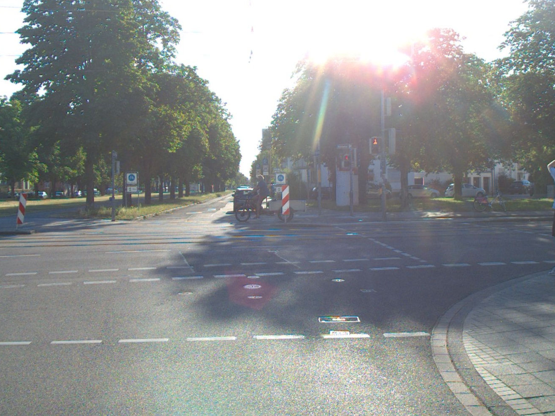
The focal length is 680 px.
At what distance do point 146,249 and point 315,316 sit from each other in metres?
8.47

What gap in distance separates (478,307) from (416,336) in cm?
192

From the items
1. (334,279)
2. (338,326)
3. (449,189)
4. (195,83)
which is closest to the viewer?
(338,326)

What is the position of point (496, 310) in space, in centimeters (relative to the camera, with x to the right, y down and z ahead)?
(265, 118, 823)

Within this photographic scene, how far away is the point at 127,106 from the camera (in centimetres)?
3703

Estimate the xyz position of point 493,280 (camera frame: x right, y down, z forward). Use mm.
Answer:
(3458, 1100, 10909)

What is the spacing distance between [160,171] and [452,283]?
61639mm

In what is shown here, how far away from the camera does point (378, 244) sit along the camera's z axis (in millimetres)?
16213

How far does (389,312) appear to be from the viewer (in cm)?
848

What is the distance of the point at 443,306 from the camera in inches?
348

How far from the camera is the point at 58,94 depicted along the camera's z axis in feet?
122

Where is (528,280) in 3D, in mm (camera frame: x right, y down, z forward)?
(3935, 1092, 10661)

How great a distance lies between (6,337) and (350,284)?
5201mm

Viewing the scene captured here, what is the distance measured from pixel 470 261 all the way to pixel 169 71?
4130 centimetres

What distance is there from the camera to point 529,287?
9781 mm

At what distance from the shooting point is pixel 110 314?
850 centimetres

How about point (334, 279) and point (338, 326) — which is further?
point (334, 279)

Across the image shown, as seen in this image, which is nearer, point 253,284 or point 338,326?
point 338,326

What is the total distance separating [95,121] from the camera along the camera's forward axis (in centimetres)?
3532

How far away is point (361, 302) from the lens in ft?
29.9

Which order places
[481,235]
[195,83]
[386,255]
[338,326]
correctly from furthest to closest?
[195,83] > [481,235] > [386,255] > [338,326]

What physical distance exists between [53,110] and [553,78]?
90.0 feet
